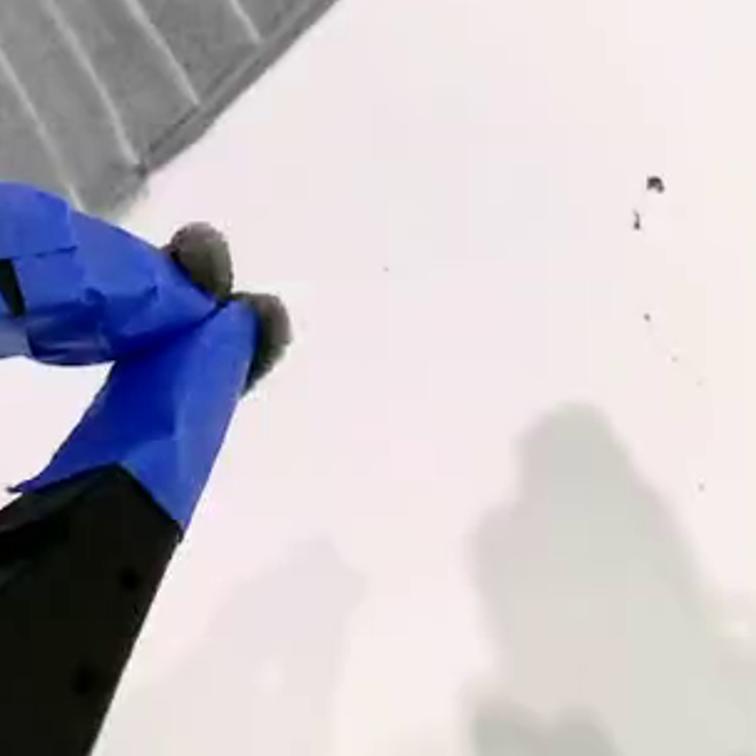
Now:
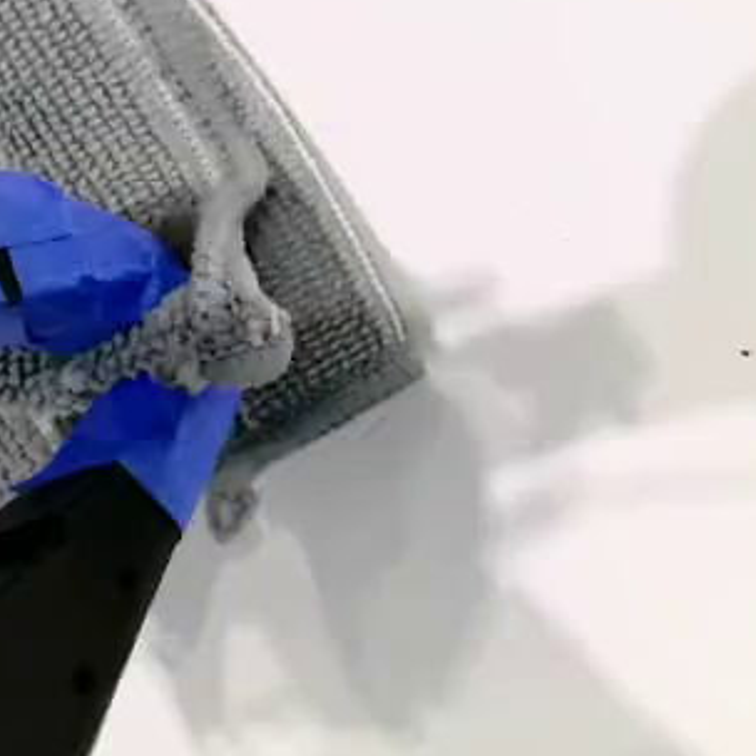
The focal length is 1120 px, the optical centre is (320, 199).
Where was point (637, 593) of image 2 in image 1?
[365, 524]
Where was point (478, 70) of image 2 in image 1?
[313, 192]
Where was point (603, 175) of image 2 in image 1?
[367, 255]
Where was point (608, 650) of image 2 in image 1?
[346, 566]
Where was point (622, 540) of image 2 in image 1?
[360, 486]
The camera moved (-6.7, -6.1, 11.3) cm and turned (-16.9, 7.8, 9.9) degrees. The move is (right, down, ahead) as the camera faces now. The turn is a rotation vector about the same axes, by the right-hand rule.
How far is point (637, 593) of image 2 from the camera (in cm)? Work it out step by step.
Match in image 1: (365, 524)
Lens distortion: small
Corrected for the turn = (365, 524) rotated by (16.9, -7.8, -9.9) degrees = (238, 187)
Parallax in y = 187 − 593 = -406 px
Pixels from centre = 187 − 199 = -12 px
Depth = (focal length × move down − pixels from centre × move ahead) ÷ parallax = (1120 × (-6.1) − (-12) × 11.3) ÷ (-406) = (-6832 − (-135.6)) ÷ (-406) = -6696.4 ÷ (-406) = 16.5 cm
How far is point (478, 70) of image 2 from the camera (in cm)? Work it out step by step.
Match in image 1: (313, 192)
Lens distortion: small
Corrected for the turn = (313, 192) rotated by (16.9, -7.8, -9.9) degrees = (124, -134)
Parallax in x = 124 − 478 = -354 px
Pixels from centre = 124 − 320 = -196 px
Depth = (focal length × move right − pixels from centre × move ahead) ÷ parallax = (1120 × (-6.7) − (-196) × 11.3) ÷ (-354) = (-7504 − (-2214.8)) ÷ (-354) = -5289.2 ÷ (-354) = 14.9 cm
